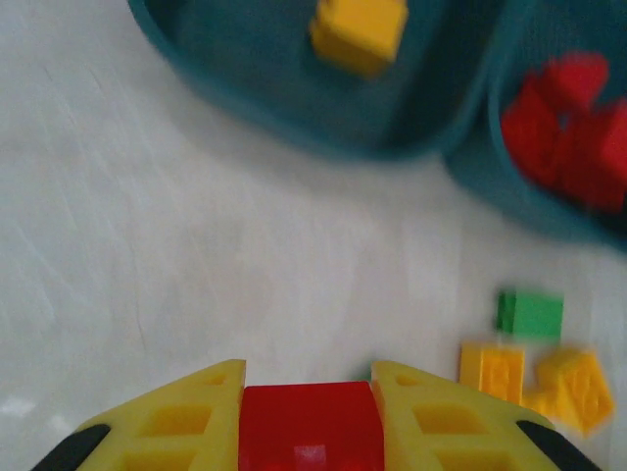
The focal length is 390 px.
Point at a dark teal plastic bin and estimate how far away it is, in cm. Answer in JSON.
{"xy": [560, 26], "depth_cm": 27.1}
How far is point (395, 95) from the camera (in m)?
0.241
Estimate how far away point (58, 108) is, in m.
0.197
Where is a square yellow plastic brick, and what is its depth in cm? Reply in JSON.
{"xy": [356, 33], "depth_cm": 19.9}
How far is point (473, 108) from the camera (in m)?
0.179
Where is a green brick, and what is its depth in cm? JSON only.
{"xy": [530, 314], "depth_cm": 24.7}
